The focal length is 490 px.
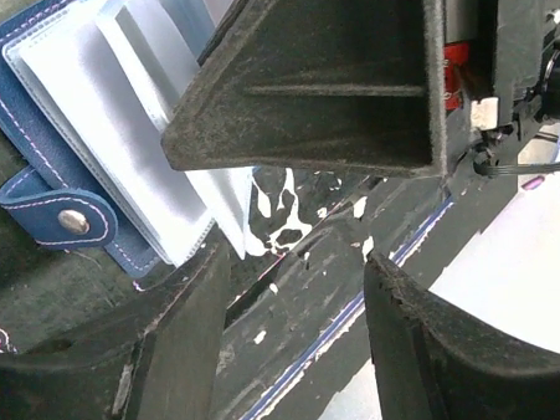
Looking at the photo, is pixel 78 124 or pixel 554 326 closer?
pixel 78 124

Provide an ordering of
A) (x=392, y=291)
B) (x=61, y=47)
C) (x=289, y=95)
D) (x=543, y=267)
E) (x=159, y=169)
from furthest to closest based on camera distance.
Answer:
1. (x=543, y=267)
2. (x=159, y=169)
3. (x=61, y=47)
4. (x=289, y=95)
5. (x=392, y=291)

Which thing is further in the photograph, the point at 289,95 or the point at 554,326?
the point at 554,326

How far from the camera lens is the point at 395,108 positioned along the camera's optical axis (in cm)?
12.2

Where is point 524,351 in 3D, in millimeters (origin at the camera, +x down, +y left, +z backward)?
(21, -36, -70)

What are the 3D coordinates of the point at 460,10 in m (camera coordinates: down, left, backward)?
(-0.048, -0.043, -0.113)

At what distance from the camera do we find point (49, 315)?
18.7cm

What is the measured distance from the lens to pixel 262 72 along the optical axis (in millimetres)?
121

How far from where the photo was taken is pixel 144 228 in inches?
7.39

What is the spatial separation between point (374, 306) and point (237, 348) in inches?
6.09

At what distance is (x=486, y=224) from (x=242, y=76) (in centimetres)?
34.0

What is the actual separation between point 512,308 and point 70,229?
0.48 metres

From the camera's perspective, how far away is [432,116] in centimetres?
11.1

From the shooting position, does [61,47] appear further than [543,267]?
No

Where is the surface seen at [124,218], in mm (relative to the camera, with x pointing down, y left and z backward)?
(3, 59, -189)

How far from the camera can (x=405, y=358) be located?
8.8cm

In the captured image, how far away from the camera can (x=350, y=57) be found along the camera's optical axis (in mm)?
115

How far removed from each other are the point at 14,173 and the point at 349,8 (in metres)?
0.12

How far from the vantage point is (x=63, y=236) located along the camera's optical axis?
160mm

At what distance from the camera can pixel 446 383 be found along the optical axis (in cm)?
6.3

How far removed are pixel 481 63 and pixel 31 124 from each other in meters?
0.14

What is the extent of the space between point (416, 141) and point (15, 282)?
0.15 metres

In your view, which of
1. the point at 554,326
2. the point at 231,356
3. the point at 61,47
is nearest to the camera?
the point at 61,47
